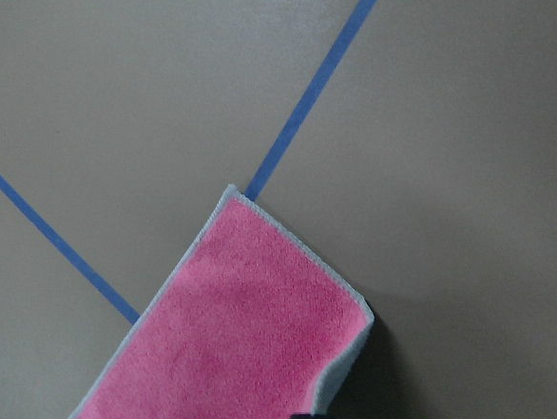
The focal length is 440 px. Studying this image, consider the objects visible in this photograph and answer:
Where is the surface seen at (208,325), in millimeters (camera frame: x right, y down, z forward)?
(-48, 79, 303)

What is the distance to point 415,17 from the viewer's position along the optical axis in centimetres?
26.3

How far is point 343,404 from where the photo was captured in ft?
0.877

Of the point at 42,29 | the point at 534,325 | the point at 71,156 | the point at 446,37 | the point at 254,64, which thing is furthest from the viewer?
the point at 42,29

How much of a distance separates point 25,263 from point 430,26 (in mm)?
370

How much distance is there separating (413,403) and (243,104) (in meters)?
0.217

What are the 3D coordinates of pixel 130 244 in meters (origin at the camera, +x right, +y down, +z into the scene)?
(-0.114, 0.027, 0.337)

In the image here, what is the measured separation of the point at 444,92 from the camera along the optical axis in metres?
0.255

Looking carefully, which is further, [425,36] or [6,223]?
[6,223]

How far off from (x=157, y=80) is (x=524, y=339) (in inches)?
11.74

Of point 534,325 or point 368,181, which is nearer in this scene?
point 534,325

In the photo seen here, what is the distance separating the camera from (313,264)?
0.911ft

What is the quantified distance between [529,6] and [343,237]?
166 millimetres

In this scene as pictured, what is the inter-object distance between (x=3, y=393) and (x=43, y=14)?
0.340 meters

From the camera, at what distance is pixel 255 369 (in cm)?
28.7

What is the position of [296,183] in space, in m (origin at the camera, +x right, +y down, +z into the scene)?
(0.012, -0.017, 0.288)

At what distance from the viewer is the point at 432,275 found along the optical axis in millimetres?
252

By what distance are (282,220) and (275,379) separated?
0.101 meters

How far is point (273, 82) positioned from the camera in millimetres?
298

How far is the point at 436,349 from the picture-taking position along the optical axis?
0.816 feet

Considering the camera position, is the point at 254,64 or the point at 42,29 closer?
the point at 254,64

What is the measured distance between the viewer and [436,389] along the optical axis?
0.248 metres

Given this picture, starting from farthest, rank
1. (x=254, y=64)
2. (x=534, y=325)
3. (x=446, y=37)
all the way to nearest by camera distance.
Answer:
(x=254, y=64), (x=446, y=37), (x=534, y=325)
